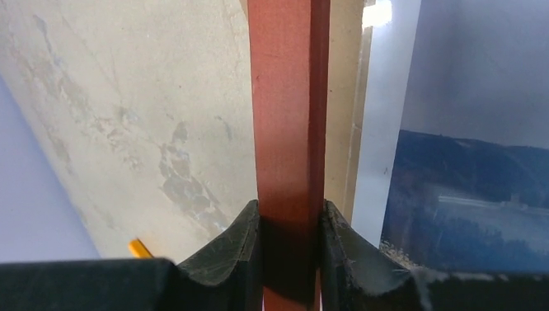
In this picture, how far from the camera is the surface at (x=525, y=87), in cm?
10.3 cm
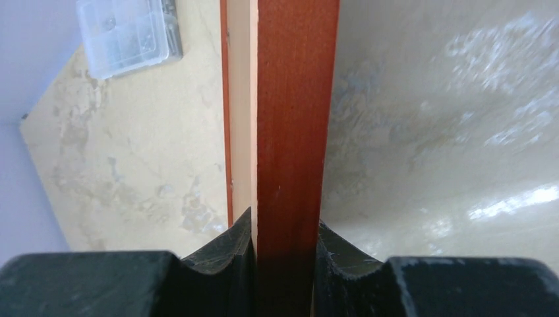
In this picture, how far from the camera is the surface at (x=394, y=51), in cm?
31.7 cm
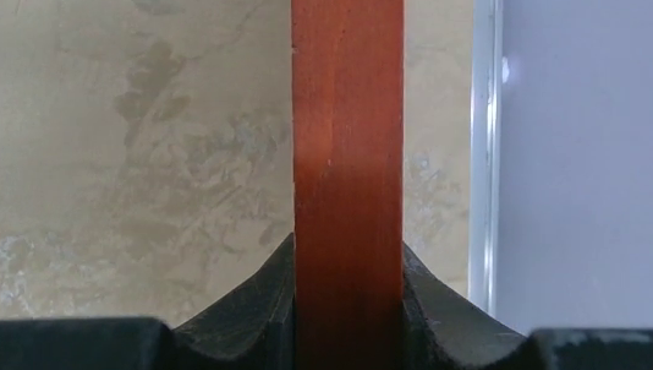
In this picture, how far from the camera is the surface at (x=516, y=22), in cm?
52.9 cm
